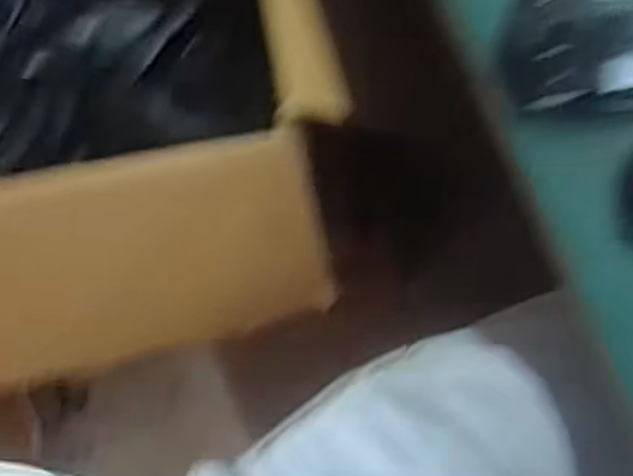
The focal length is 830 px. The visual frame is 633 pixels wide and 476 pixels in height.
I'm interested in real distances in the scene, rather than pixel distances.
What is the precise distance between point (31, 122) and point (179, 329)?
7.44 inches

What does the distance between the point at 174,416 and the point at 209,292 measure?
0.505m

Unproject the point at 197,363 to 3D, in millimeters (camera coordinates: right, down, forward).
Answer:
(-147, 160, 1051)

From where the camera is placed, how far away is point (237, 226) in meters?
0.548

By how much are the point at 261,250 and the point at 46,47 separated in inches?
9.33

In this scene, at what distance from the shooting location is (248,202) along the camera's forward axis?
20.96 inches

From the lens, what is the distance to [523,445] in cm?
42.1

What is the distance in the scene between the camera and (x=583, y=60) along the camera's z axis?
367 mm

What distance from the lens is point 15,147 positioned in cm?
65.7

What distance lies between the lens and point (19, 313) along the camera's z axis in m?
0.601

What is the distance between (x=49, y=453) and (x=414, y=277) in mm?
516

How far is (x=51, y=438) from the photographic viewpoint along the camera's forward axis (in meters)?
1.066

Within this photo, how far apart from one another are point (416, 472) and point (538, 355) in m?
0.092

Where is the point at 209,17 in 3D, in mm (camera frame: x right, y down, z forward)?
(-77, -163, 667)

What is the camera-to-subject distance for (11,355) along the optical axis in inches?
24.19

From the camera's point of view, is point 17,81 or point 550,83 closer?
point 550,83

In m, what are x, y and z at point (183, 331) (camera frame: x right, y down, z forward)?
(-0.097, 0.071, 0.625)

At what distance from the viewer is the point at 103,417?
105.6cm

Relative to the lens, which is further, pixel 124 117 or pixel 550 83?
pixel 124 117

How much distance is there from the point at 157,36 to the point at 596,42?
0.390 m
